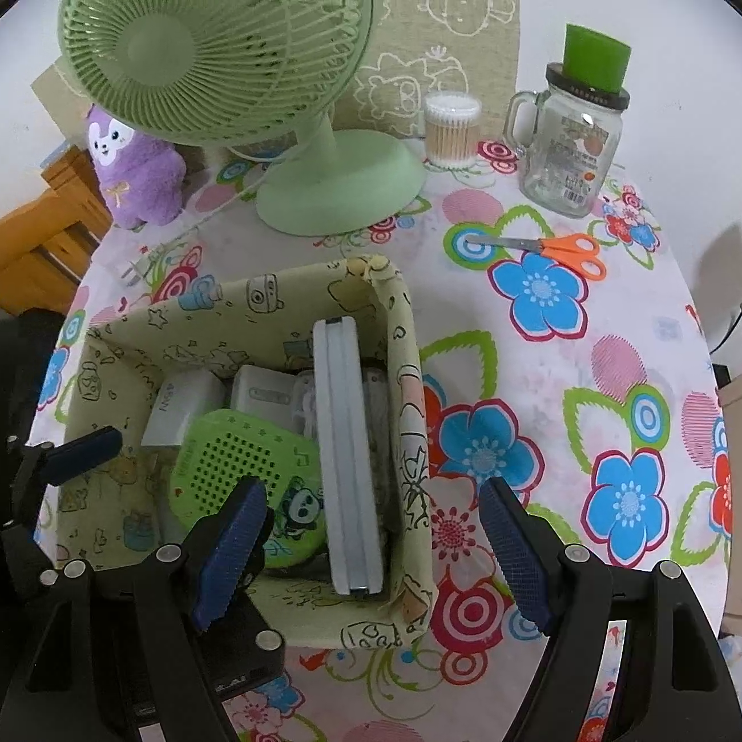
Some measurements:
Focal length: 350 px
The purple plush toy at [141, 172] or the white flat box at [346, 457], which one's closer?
Closer: the white flat box

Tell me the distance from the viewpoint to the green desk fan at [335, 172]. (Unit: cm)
The depth is 28.6 cm.

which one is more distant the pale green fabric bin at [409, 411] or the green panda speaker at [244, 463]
The green panda speaker is deeper.

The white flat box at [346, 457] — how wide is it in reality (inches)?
About 0.8 in, judging by the image.

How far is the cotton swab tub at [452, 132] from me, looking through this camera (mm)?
263 mm, roughly.

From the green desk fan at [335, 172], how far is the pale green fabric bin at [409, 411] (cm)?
About 27.3 cm.

